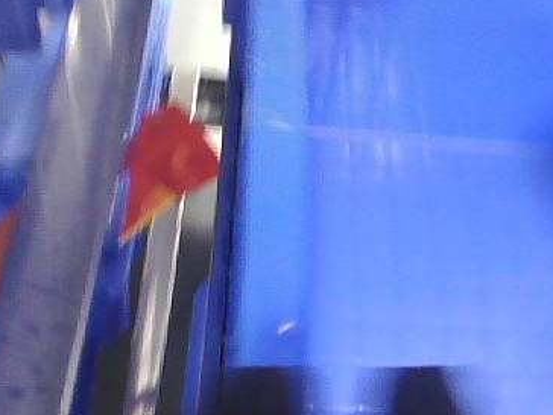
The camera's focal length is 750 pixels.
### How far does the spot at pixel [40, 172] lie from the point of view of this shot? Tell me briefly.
Maybe 39.0 cm.

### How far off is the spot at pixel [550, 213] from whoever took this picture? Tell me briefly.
Estimated at 41.1 cm.

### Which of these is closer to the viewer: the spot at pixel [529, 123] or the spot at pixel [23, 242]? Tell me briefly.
That would be the spot at pixel [23, 242].

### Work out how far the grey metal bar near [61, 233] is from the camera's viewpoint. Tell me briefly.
It's roughly 36.9 cm from the lens.

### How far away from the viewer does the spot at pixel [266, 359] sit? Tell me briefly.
The depth is 18.0 cm.

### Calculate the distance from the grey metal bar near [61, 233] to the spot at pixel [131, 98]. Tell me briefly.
~10.7 cm

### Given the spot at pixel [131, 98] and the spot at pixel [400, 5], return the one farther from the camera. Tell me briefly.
My answer is the spot at pixel [131, 98].

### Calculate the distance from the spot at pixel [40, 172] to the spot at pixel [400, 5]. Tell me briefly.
Best guess: 19.8 cm.

